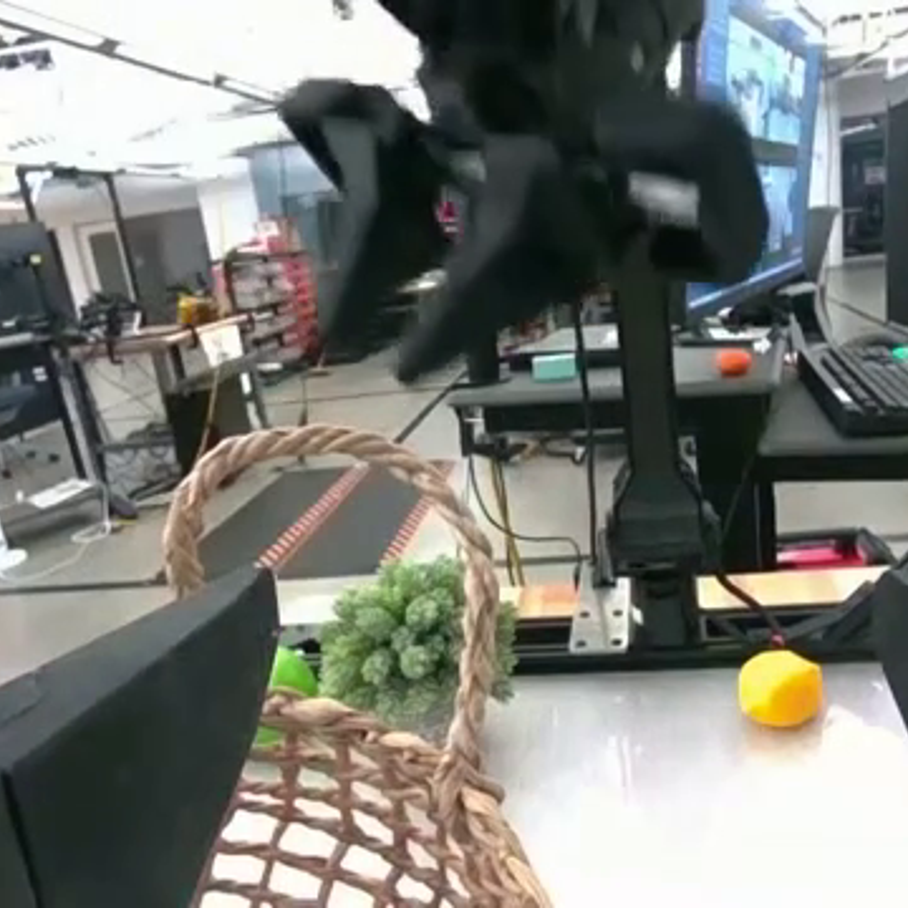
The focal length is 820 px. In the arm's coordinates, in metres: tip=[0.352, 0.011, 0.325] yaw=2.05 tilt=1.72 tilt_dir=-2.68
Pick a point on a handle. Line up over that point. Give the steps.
Handle: at (238, 452)
Going straight down, the gripper lands: below the image
Offset right in the image ≈ -0.104 m
Offset up in the image ≈ 0.173 m
Image right, in the arm's axes = (cos(yaw), sin(yaw)) = (cos(2.05), sin(2.05)) = (-0.461, 0.887)
Image up, in the arm's axes = (-sin(yaw), cos(yaw)) = (-0.887, -0.461)
Move = offset right × image right + offset up × image up = -0.104 × (-0.461, 0.887) + 0.173 × (-0.887, -0.461) = (-0.106, -0.172) m
Target = tip + move = (0.352, 0.011) + (-0.106, -0.172) = (0.246, -0.161) m
Distance to move = √((-0.106)² + (-0.172)²) = 0.202 m
Lined up before the move (within 0.02 m)? 0.202 ≥ 0.02, so no
